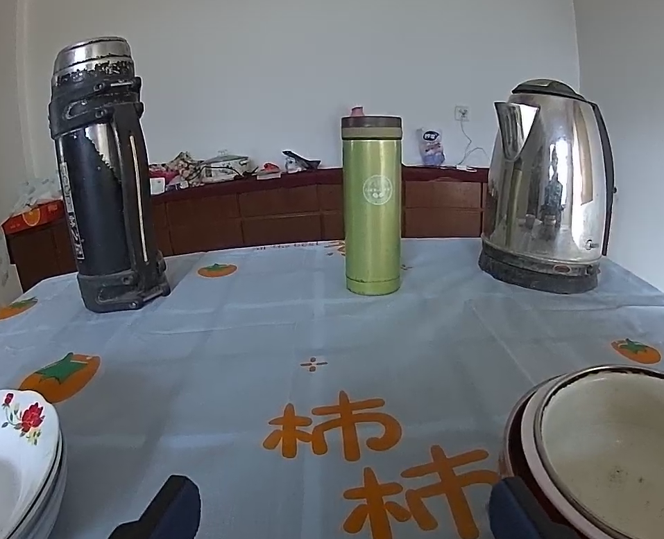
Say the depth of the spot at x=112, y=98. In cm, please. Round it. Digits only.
41
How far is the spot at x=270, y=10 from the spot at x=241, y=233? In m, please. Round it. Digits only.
1.37
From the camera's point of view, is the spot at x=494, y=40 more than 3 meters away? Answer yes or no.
no
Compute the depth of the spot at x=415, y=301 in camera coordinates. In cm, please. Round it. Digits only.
42
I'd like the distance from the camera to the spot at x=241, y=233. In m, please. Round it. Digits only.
2.18
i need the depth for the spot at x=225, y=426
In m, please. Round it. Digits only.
0.25
